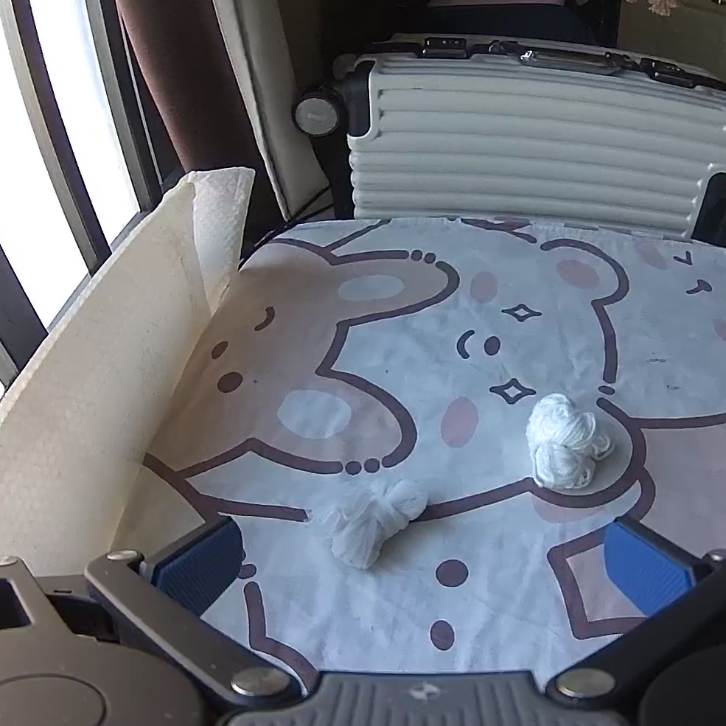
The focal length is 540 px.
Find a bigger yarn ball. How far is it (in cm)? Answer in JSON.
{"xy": [567, 440], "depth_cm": 36.1}
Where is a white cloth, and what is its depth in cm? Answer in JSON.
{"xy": [683, 328], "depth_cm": 49.8}
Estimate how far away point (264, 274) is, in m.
0.58
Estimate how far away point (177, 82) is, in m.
0.45
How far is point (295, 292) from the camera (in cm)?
55.1
